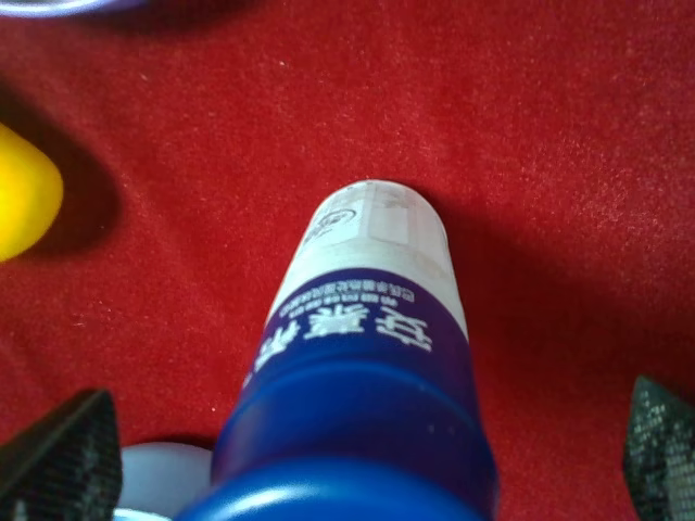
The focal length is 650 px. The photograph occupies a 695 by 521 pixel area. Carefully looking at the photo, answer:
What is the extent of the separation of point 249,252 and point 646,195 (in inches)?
5.72

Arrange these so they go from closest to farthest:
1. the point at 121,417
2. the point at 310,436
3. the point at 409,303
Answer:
the point at 310,436 → the point at 409,303 → the point at 121,417

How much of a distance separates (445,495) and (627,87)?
0.187 m

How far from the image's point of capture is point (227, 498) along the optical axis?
8.1 cm

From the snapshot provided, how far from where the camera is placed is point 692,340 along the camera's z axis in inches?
9.77

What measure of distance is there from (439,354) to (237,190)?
14.6 centimetres

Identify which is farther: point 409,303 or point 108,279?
point 108,279

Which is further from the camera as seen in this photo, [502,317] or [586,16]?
[502,317]

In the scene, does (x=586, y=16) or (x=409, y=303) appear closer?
(x=409, y=303)

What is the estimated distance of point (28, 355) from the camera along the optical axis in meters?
0.270

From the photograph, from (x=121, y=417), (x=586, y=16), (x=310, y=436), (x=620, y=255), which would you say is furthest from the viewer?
(x=121, y=417)

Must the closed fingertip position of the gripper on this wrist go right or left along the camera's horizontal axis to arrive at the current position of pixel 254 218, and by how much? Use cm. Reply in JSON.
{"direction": "left", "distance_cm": 3.9}

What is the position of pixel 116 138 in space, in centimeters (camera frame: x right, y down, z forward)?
(-8.3, -4.6, 24.0)

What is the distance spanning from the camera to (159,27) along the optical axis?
22.7cm

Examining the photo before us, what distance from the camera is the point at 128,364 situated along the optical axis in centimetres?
26.8

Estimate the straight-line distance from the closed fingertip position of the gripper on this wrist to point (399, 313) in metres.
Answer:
0.022

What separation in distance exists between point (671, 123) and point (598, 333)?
0.080 metres

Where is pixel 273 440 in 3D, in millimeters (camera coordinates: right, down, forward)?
(-10, 24, 90)

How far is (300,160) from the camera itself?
0.238 meters

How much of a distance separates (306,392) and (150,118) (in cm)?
17.0

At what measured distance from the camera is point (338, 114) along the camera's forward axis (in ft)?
0.761

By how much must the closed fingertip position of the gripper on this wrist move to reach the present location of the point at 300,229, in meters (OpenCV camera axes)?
(-0.021, -0.044, 0.126)

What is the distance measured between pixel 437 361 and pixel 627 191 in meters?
0.154

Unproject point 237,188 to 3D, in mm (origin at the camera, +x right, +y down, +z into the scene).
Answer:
(-40, -28, 242)

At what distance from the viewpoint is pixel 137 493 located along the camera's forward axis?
0.760ft

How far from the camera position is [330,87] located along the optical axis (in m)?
0.229

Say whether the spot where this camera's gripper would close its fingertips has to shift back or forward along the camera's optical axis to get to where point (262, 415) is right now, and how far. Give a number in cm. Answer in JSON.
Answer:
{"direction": "back", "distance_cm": 2.2}
